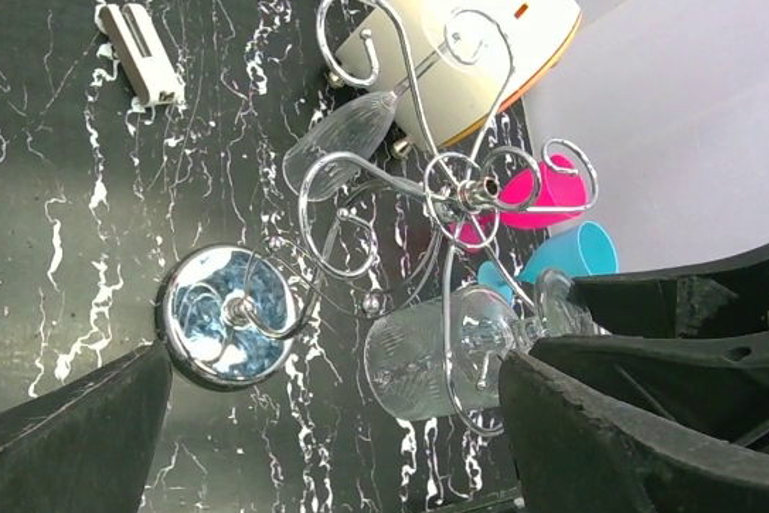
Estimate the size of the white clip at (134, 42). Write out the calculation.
True span ~ 10.2 cm
Endpoints: (115, 5), (164, 102)
Span in pixels = sqrt((164 - 115)**2 + (102 - 5)**2) = 109 px
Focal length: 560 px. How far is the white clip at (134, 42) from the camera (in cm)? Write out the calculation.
Depth = focal length * true span / span in pixels = 560 * 10.2 / 109 = 52.4 cm
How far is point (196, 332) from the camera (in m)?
0.513
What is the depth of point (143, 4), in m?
0.591
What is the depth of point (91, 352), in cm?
47.7
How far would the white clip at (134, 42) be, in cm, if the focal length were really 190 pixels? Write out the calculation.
Depth = focal length * true span / span in pixels = 190 * 10.2 / 109 = 17.8 cm
